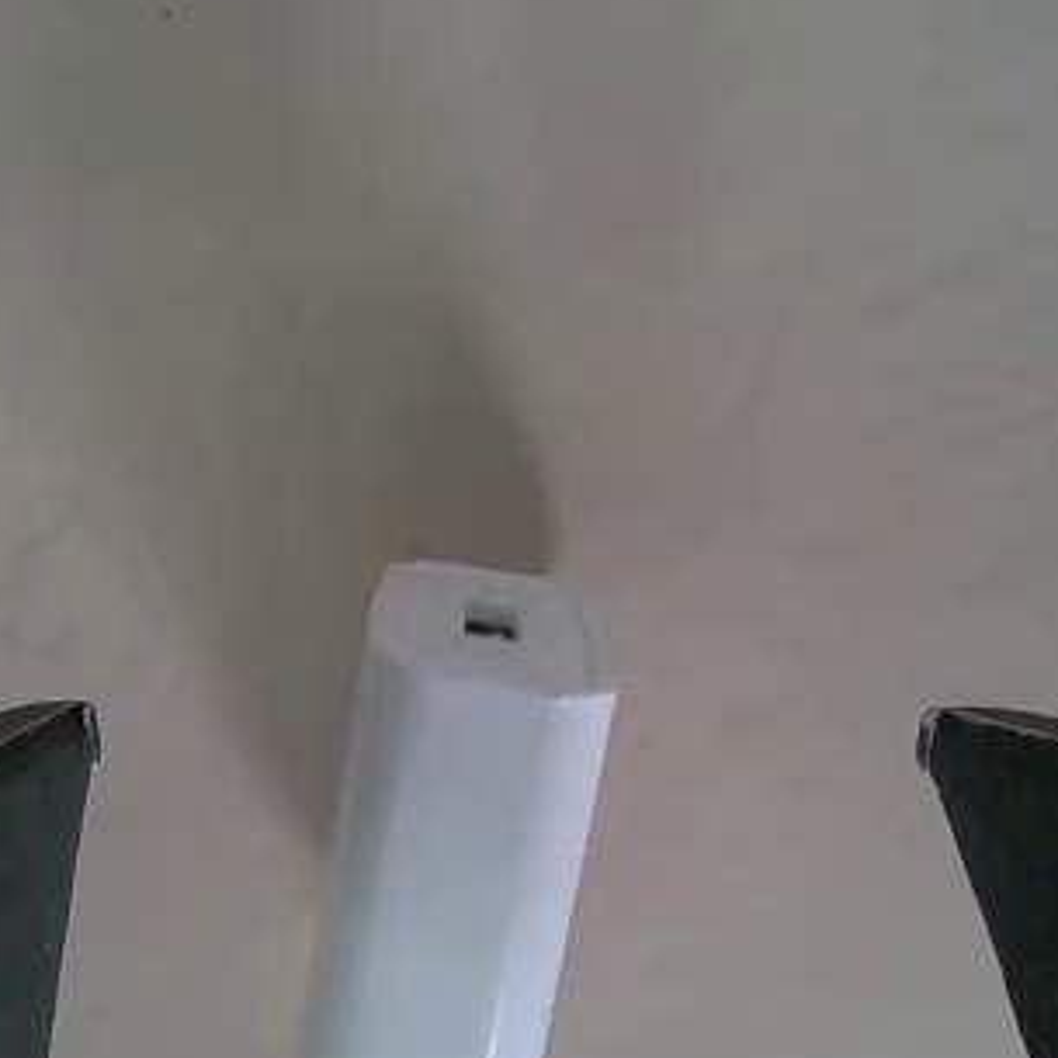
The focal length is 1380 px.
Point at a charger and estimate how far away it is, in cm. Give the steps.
Location: (459, 844)
Opposite edges: (329, 858), (573, 895)
Size in the image = √((573 - 329)² + (895 - 858)²) = 247 px
Actual size ≈ 2.3 cm
Depth = focal length × actual size / size in the image = 1380 × 2.3 / 247 = 12.9 cm
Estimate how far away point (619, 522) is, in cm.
14.9
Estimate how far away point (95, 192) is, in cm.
14.1
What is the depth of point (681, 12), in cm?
13.3
